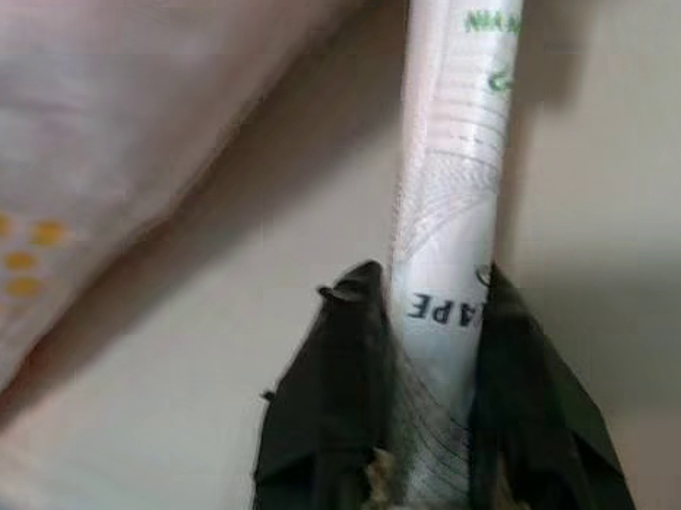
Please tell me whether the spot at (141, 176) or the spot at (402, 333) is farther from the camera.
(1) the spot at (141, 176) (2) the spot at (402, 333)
1
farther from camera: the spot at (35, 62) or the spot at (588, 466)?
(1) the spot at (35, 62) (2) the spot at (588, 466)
1
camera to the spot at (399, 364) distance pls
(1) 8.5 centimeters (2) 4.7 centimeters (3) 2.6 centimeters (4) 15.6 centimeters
1
